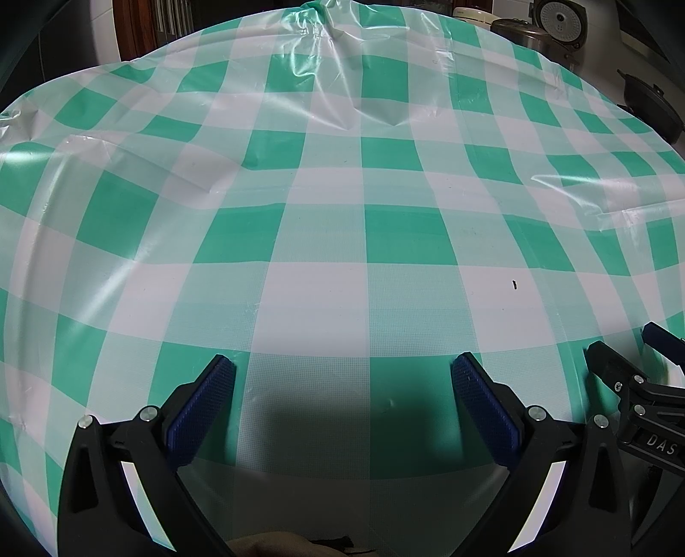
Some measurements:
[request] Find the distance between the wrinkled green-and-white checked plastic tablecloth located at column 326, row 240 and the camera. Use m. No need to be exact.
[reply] 0.16 metres
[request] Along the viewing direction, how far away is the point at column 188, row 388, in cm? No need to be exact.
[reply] 8 centimetres
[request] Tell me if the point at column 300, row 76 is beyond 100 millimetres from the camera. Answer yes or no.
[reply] Yes
